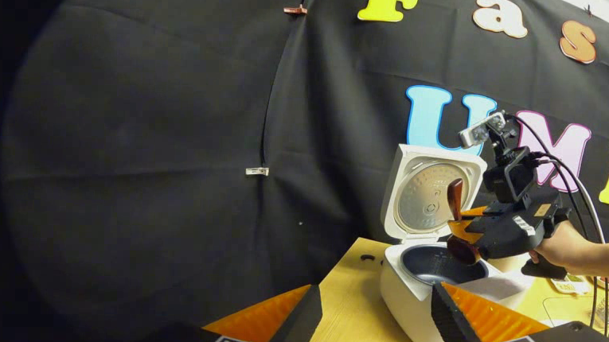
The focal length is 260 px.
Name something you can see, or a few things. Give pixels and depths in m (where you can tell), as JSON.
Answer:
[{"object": "white rice cooker", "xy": [411, 303], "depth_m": 0.374}, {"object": "brown wooden spoon", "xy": [457, 200]}]

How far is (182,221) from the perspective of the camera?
0.720m

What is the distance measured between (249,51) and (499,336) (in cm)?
96.1

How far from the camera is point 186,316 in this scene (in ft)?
2.351

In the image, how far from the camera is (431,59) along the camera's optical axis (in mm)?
757

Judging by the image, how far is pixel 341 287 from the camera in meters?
0.604

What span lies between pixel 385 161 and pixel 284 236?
21.65 inches

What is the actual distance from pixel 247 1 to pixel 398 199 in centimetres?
86.5

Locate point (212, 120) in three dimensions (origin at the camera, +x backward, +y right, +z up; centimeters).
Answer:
(-75.9, -29.9, 17.5)

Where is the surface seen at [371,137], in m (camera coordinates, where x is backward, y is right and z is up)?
(-0.887, 0.237, 0.136)

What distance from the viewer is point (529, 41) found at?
568 millimetres

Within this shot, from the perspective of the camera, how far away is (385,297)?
0.500 metres

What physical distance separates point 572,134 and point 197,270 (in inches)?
58.68

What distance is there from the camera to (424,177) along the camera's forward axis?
50.3 cm

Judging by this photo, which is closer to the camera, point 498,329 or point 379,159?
point 498,329

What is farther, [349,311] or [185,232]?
[185,232]

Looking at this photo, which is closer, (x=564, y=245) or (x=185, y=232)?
(x=564, y=245)

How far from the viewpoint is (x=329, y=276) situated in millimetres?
658
